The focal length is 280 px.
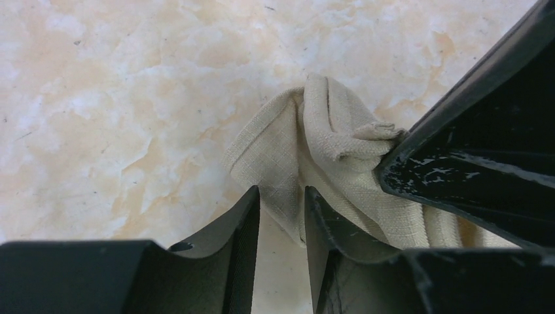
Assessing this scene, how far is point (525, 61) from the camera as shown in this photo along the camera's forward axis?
0.05 meters

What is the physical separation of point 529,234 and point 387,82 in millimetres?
136

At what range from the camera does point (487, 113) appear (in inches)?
2.58

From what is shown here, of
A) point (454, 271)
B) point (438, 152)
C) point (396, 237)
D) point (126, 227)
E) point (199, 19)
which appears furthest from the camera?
point (199, 19)

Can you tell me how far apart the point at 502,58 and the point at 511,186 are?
0.124ft

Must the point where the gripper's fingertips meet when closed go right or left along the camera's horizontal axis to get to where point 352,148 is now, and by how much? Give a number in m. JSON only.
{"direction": "right", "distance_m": 0.027}

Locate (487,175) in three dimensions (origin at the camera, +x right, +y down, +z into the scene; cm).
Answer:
(5.6, 0.5, 7.6)

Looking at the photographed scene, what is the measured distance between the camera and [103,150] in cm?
17.0

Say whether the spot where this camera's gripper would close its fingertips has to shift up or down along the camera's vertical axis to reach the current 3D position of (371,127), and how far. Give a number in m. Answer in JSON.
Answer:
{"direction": "up", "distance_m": 0.030}

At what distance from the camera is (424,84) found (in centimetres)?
19.1

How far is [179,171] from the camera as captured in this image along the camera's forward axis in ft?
0.56

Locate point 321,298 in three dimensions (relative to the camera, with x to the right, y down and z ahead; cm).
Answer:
(1.2, 4.4, 8.6)

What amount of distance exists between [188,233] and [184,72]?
10.2 centimetres

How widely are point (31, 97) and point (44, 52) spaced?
32 mm

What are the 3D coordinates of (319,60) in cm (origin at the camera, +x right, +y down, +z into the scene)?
(2.5, -6.5, 19.1)

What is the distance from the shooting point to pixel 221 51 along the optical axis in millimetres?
188

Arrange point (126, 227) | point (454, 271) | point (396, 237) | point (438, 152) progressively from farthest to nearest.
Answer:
point (126, 227)
point (396, 237)
point (438, 152)
point (454, 271)

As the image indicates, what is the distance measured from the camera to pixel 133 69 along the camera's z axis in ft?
0.60

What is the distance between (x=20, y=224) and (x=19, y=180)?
25 mm

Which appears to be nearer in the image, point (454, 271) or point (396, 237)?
point (454, 271)

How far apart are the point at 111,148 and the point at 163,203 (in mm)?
47

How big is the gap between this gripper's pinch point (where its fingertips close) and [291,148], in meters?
0.03

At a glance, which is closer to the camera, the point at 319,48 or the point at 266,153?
the point at 266,153

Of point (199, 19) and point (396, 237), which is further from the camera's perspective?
point (199, 19)

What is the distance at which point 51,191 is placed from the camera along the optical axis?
163 millimetres

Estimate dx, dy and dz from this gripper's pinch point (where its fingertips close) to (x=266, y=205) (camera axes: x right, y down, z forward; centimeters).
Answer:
(-0.9, 0.7, 0.7)

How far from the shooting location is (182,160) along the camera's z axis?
0.17 meters
